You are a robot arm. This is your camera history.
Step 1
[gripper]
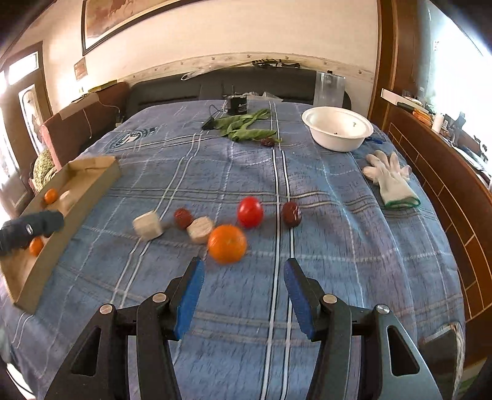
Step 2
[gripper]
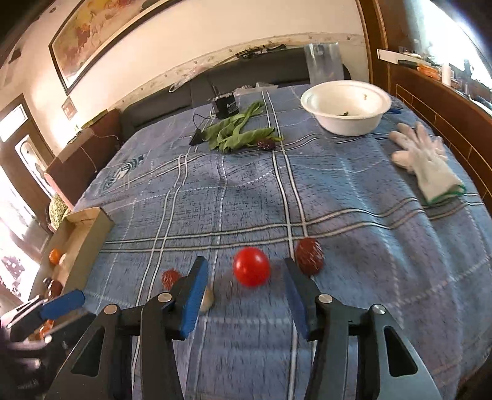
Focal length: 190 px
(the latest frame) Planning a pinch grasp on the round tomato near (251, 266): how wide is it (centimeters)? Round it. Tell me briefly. I'd estimate 3 cm.
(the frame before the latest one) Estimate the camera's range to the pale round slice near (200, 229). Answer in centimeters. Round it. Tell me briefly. Maybe 19 cm.
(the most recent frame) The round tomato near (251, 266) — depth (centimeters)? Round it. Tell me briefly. 13 cm.
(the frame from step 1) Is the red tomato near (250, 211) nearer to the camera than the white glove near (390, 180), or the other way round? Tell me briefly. Closer: the red tomato
